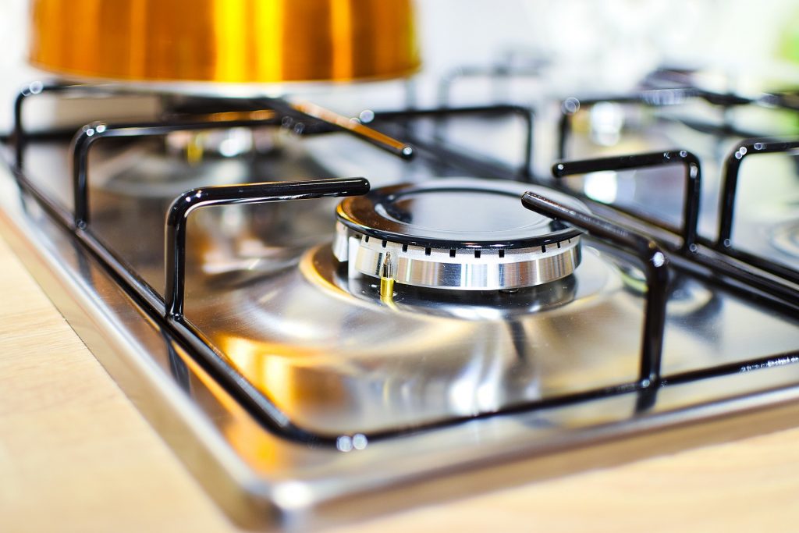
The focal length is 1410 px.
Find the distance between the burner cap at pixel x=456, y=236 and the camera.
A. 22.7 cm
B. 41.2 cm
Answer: B.
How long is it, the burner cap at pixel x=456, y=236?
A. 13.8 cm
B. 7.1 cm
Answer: B.
